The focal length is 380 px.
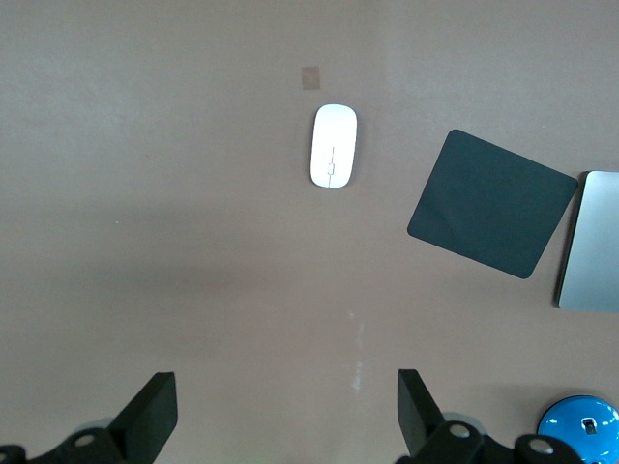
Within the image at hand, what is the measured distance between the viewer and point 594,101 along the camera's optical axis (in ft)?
1.68

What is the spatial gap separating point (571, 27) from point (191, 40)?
0.50 metres

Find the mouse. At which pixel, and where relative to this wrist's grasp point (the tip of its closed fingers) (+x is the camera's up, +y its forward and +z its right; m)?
(334,146), offset (0.184, 0.343, 0.040)

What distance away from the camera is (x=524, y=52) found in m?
0.50

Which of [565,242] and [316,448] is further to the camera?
[316,448]

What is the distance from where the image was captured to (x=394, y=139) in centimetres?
52.3

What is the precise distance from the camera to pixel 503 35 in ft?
1.62

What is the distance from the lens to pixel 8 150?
1.714 ft

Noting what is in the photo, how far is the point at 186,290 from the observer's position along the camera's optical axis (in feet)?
1.87

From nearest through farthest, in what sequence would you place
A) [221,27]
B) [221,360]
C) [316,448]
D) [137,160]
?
[221,27] < [137,160] < [221,360] < [316,448]

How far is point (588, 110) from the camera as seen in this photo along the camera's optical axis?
51.5 centimetres

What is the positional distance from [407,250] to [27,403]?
0.66 m

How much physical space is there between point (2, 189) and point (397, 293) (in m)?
0.60

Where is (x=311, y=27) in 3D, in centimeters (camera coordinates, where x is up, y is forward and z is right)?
(27.5, 49.0, -0.1)

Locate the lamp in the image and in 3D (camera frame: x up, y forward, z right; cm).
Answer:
(581, 426), at (-30.6, 59.7, 43.2)

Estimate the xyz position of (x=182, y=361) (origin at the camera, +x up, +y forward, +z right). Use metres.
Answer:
(-0.200, 0.596, -0.208)

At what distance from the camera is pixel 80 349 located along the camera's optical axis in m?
0.59

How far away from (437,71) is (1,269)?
69.7 cm

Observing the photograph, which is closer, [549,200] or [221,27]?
[221,27]
